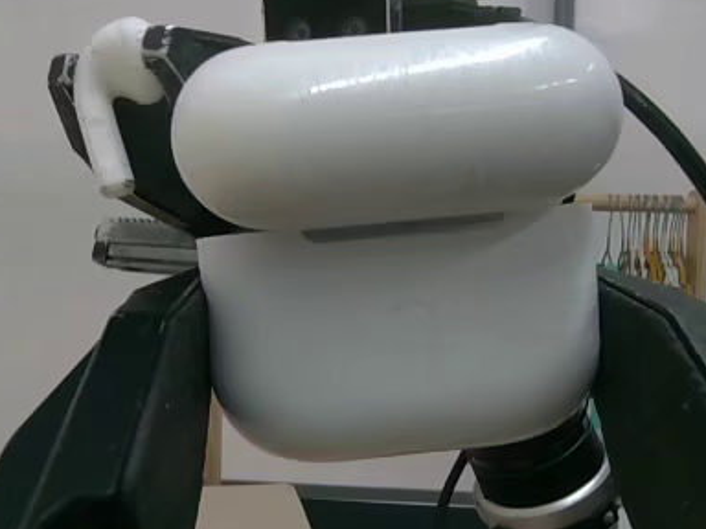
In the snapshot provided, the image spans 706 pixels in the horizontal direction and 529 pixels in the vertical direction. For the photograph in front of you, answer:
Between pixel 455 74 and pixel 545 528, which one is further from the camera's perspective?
pixel 545 528

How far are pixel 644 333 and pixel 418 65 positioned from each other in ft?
0.130

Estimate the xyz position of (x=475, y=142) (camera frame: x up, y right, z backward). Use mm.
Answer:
(13, 13, -78)

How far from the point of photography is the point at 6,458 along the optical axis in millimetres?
64

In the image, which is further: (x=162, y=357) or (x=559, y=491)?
(x=559, y=491)

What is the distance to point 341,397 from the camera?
0.290 feet

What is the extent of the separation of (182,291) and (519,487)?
0.252 meters

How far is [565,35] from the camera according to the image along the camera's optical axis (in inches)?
3.23

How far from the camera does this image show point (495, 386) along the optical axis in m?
0.089

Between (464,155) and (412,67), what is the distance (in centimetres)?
1.1

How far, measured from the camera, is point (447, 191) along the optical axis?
81mm

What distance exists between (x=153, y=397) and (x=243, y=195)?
2.4cm

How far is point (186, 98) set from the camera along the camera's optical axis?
0.264 feet

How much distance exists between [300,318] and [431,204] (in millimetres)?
21

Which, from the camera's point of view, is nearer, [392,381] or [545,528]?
[392,381]

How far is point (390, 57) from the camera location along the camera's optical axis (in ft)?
0.258

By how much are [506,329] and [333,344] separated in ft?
0.068

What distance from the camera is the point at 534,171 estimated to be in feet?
0.266

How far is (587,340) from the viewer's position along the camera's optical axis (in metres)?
0.092

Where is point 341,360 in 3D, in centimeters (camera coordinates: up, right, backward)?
(-1.2, -0.1, -8.8)

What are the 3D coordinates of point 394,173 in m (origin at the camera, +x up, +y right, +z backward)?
(0.010, 0.004, -0.078)
